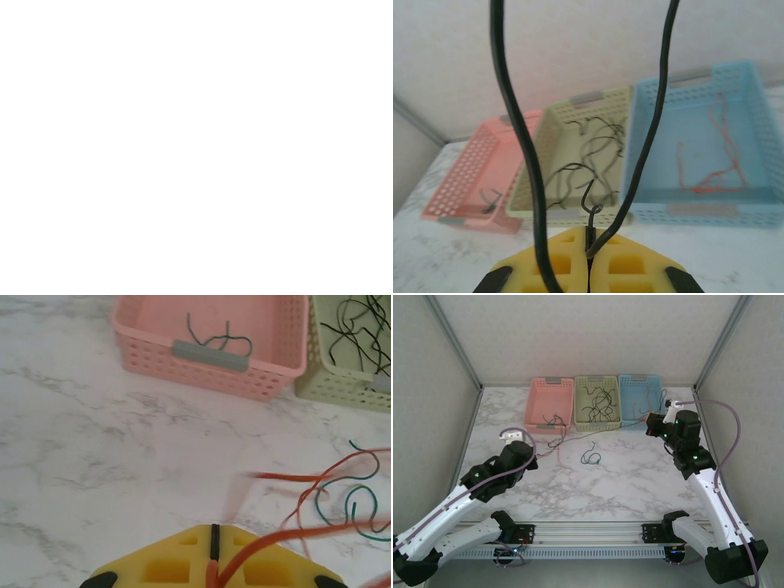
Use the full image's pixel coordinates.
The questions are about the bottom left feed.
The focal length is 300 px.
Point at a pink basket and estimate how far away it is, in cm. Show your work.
Pixel: (161, 358)
Opposite edges: (115, 334), (307, 334)
Size in the image = 307 - 115 = 192 px
Real size ≈ 21.1 cm
Distance = focal length × real size / size in the image = 300 × 21.1 / 192 = 33.0 cm
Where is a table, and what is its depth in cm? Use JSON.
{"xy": [84, 458], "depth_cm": 32.0}
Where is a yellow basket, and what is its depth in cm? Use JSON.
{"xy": [336, 385], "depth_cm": 36.6}
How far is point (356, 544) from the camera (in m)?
0.349
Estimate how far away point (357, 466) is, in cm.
39.0
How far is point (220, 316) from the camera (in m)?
0.431
